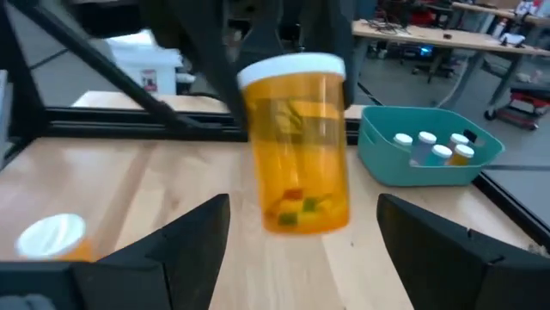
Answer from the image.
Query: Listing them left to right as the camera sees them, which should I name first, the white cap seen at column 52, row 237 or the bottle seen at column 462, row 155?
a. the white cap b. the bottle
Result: a. the white cap
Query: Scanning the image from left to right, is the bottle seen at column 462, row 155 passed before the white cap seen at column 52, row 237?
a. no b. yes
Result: a. no
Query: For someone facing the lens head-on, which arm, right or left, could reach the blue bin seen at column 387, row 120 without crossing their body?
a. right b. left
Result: b. left
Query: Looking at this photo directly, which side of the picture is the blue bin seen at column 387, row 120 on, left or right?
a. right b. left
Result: a. right
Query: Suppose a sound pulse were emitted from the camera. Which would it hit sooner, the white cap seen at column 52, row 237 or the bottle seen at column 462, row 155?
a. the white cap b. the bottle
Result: a. the white cap
